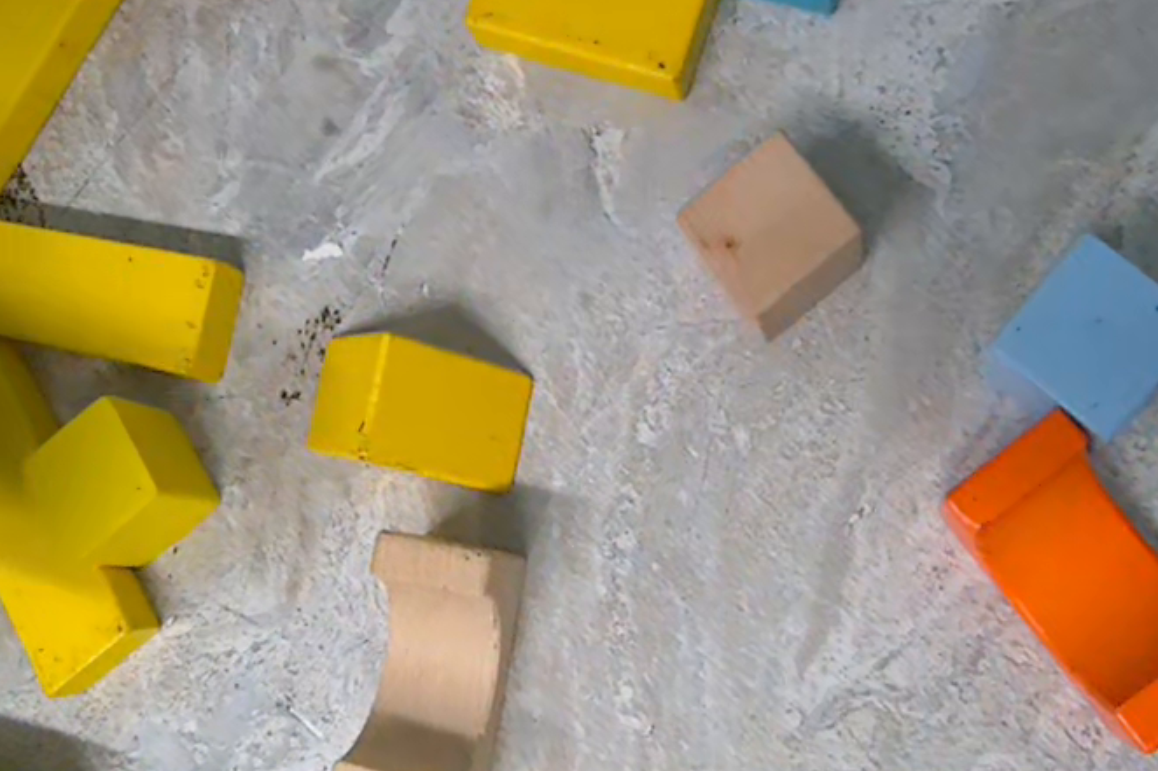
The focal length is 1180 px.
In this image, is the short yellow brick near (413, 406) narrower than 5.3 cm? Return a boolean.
True
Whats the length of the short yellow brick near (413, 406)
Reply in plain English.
My estimate is 5.2 cm.
